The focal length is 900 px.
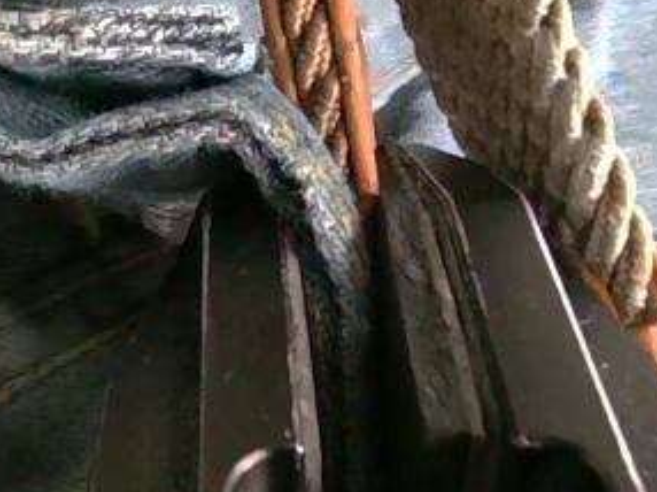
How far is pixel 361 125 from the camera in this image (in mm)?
82

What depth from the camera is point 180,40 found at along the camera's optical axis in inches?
3.03

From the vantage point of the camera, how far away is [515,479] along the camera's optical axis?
0.061 m

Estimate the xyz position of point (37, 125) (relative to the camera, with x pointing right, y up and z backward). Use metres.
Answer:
(-0.027, 0.011, -0.082)

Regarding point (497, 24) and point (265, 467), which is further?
point (497, 24)

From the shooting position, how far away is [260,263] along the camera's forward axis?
69 mm

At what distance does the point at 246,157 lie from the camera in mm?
74

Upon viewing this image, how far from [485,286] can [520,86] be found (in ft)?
0.083

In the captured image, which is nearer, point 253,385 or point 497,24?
point 253,385

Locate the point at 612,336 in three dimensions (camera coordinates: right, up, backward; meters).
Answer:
(0.021, -0.007, -0.069)

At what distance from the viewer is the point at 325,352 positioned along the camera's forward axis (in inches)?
2.78

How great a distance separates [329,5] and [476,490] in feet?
0.150

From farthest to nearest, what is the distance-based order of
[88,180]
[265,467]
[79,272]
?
[79,272]
[88,180]
[265,467]

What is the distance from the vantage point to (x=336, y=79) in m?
0.083

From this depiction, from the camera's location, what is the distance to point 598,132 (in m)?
0.081

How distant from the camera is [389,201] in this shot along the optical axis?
0.077m

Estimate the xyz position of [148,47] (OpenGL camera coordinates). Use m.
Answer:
(-0.016, 0.017, -0.076)

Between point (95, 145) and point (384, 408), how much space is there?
3.4 cm

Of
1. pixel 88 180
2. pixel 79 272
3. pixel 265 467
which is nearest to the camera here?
pixel 265 467

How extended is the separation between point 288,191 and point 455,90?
0.031 metres

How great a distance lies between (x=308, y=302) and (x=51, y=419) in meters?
0.043

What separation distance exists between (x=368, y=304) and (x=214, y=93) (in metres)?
0.022
